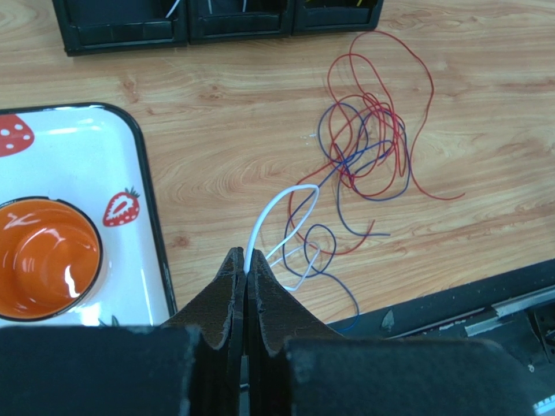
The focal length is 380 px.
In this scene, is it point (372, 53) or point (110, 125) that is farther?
point (372, 53)

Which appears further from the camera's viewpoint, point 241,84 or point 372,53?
point 372,53

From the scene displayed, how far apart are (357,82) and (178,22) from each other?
233 mm

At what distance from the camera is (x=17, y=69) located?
350 millimetres

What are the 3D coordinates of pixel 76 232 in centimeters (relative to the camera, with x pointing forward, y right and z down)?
(31.2, -17.5, 2.1)

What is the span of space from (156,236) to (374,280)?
24.7 centimetres

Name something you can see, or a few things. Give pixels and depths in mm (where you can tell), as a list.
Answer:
- white strawberry-print tray (117, 156): 361 mm
- black divided bin (125, 30): 356 mm
- white cable (264, 214)
- orange mug (33, 255): 307 mm

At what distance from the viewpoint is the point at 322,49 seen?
48.0 cm

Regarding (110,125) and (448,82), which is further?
(448,82)

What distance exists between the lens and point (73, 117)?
1.148 feet

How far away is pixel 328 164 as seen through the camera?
448 millimetres

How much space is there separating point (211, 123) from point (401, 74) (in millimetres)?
275

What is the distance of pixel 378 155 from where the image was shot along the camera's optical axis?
0.474m

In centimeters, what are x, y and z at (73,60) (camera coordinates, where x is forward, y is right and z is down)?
(37.1, -21.0, -15.3)

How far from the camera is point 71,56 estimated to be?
0.370 meters

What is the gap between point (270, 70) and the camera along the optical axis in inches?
17.62

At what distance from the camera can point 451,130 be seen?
0.524 metres

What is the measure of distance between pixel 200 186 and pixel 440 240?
0.303 meters
